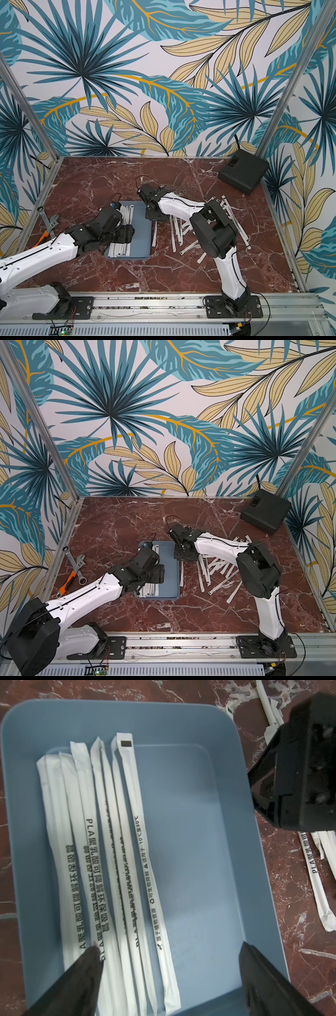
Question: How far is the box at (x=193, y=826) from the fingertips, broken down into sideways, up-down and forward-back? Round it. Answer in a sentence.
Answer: Head 2 centimetres to the right, 2 centimetres up and 12 centimetres forward.

